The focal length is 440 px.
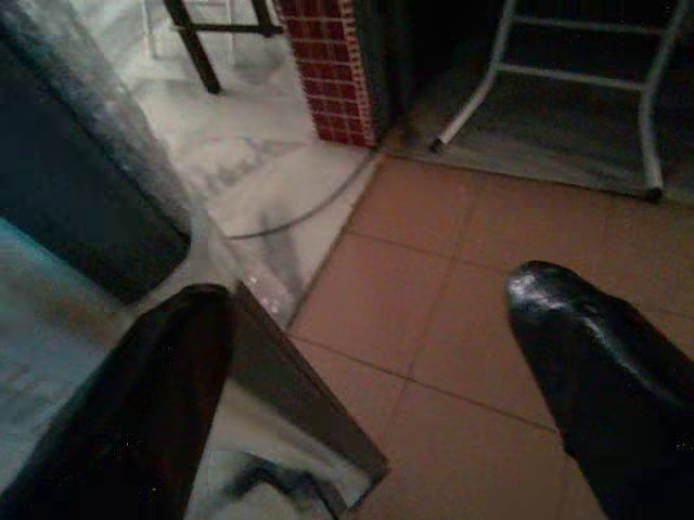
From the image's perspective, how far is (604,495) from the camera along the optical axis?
0.073 m

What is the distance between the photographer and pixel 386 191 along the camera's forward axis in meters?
0.988

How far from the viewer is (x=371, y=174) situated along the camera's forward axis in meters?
1.023

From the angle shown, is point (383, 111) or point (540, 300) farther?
point (383, 111)

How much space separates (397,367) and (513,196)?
1.422 feet

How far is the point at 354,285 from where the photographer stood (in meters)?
0.882

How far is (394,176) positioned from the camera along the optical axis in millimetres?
1009

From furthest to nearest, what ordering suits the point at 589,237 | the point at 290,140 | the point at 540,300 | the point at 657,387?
the point at 290,140 > the point at 589,237 > the point at 540,300 > the point at 657,387

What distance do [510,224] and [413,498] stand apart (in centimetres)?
53.4

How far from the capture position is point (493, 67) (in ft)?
3.341

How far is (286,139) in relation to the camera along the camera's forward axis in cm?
114.7

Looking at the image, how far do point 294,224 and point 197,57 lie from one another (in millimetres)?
648

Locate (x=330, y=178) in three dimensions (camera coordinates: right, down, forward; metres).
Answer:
(-0.049, -0.201, 1.040)

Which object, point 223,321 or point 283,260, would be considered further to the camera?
point 283,260

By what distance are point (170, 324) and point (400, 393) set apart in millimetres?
735

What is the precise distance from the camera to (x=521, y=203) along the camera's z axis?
90.7 centimetres

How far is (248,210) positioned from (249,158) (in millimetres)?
177

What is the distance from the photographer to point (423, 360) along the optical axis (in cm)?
79.1

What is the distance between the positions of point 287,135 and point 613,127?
0.768 m

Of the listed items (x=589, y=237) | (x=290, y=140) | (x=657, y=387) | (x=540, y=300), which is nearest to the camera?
(x=657, y=387)

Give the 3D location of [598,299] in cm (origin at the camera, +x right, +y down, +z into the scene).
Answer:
(4.3, 0.6, 7.6)

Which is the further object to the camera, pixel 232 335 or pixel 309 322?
pixel 309 322

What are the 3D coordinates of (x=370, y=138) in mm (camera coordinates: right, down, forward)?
(47, -301, 1057)
